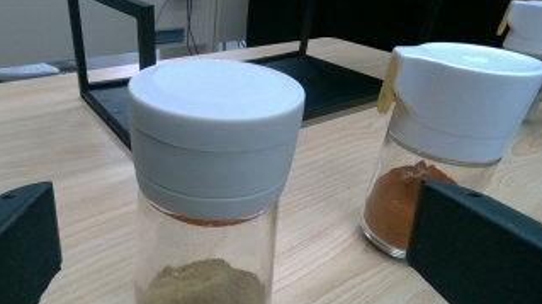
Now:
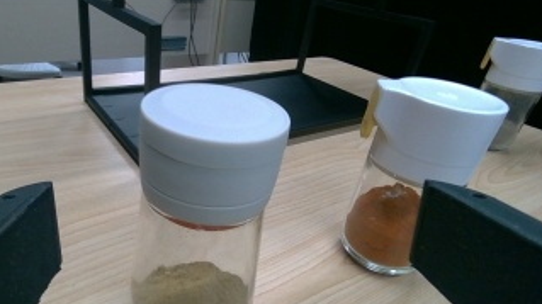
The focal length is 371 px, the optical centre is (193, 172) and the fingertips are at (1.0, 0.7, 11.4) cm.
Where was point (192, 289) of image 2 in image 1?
[203, 291]
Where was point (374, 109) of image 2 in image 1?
[393, 80]
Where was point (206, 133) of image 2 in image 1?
[206, 111]
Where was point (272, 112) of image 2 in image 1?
[282, 85]
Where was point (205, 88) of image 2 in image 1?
[203, 64]
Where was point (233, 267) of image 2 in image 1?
[247, 263]
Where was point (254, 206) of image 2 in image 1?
[267, 194]
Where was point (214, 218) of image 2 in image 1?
[222, 211]
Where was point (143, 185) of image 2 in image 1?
[139, 180]
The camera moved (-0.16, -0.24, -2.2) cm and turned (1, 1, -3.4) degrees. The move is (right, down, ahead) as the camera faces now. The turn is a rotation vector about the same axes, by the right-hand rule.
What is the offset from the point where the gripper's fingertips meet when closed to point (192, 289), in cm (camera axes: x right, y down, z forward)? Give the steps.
Match in image 1: (203, 291)
Lens distortion: small
With the camera's turn undone = (203, 291) rotated by (-1, -1, 3.4) degrees = (189, 298)
Disparity in y = 298 - 289 = 9 px, too small to triangulate
Estimated depth: about 17.8 cm
Right of the camera = (x - centre x) * depth / focal length = (192 - 193) * 17.8 / 371 = 0.0 cm
Down from the camera = (y - centre y) * depth / focal length = (289 - 172) * 17.8 / 371 = 5.6 cm
From the fingertips = (right, down, depth) - fingertips = (0.0, 5.6, 17.8) - (1.0, 0.7, 11.4) = (-1.0, 4.9, 6.4) cm
If I closed now, would that point be between the fingertips? no
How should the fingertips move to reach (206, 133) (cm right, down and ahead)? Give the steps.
Match in image 1: (206, 111)
Lens distortion: small
With the camera's turn undone = (206, 111) rotated by (-1, -1, 3.4) degrees = (203, 118)
Disparity in y = 118 - 133 = -15 px
Pixels from centre = 118 - 172 = -54 px
Depth = (focal length * move down - pixels from centre * move ahead) / disparity = (371 * (-0.24) - (-54) * (-2.2)) / (-15) = (-89.04 - 118.8) / (-15) = -207.84 / (-15) = 13.9 cm
Right of the camera = (x - centre x) * depth / focal length = (206 - 193) * 13.9 / 371 = 0.5 cm
Down from the camera = (y - centre y) * depth / focal length = (133 - 172) * 13.9 / 371 = -1.5 cm
From the fingertips = (right, down, depth) - fingertips = (0.5, -1.5, 13.9) - (1.0, 0.7, 11.4) = (-0.5, -2.2, 2.5) cm
If I closed now, would that point be between the fingertips? no
